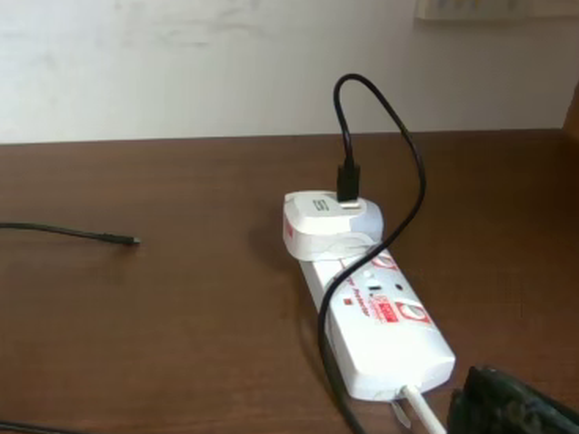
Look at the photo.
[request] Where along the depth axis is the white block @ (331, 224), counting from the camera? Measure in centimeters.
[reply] approximately 37.2 centimeters
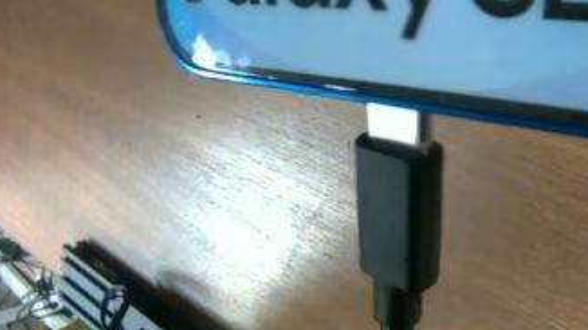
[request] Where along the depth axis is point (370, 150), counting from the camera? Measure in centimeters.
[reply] approximately 7.9 centimeters
